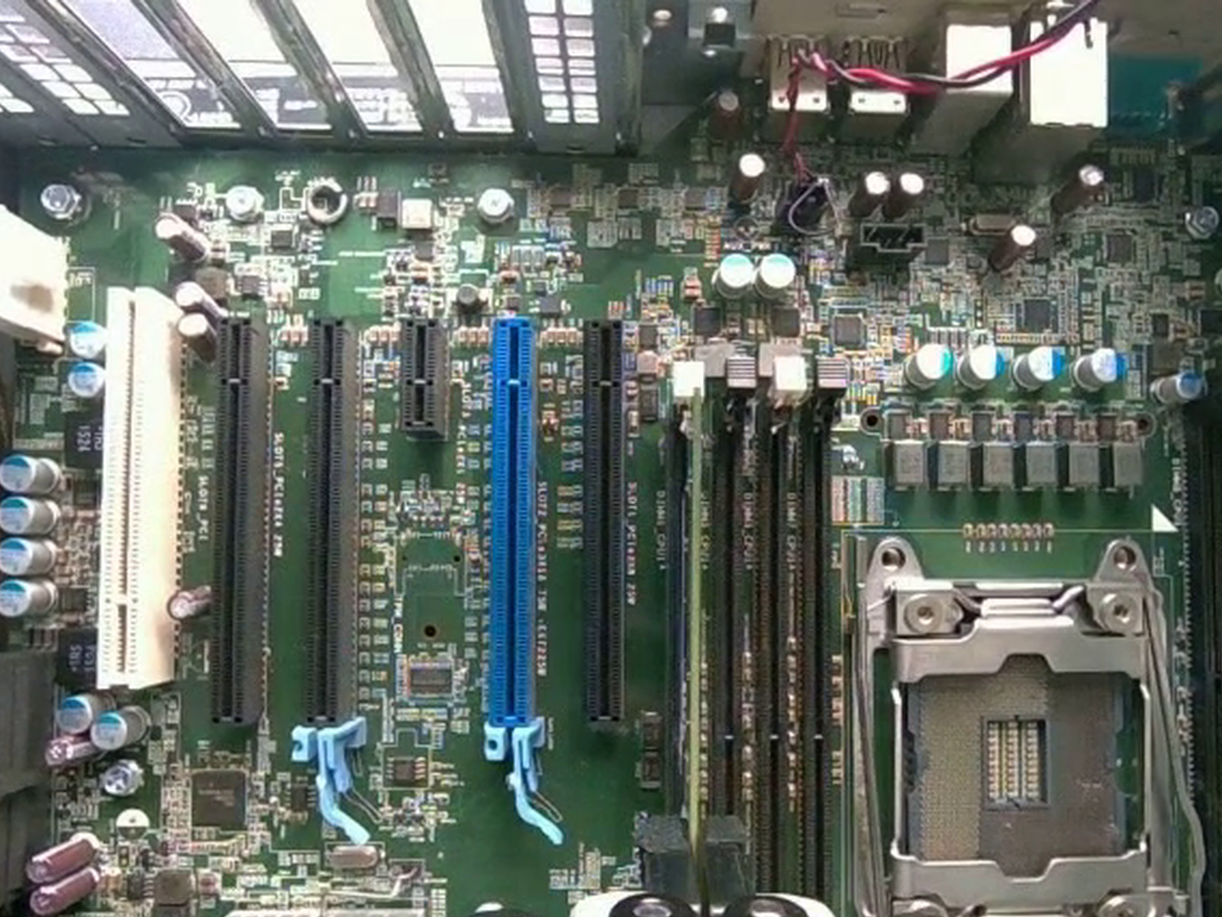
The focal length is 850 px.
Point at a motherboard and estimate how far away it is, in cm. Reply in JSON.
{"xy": [506, 526], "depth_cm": 19.1}
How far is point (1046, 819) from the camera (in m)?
0.198
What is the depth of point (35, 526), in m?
0.188
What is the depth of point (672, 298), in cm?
20.3
